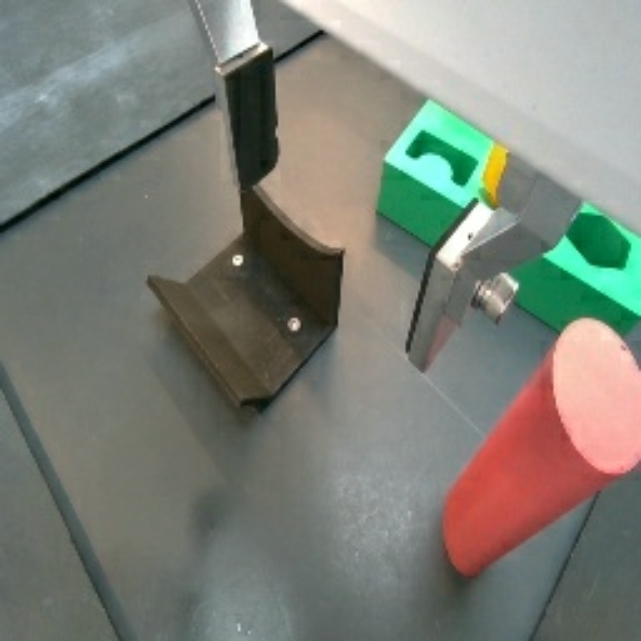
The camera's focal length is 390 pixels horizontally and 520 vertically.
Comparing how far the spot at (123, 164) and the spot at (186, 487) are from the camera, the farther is the spot at (123, 164).
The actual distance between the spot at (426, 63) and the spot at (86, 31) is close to 66 centimetres.
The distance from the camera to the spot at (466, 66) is 7 centimetres.
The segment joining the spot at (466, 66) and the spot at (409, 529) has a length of 25 centimetres.
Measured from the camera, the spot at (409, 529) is 27 centimetres away.
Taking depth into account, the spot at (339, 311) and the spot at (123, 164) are 28 centimetres apart.
